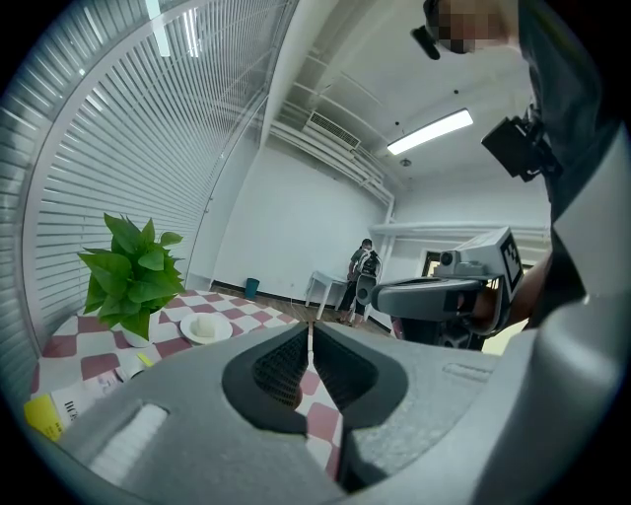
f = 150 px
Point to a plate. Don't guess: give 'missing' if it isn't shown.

<204, 326>

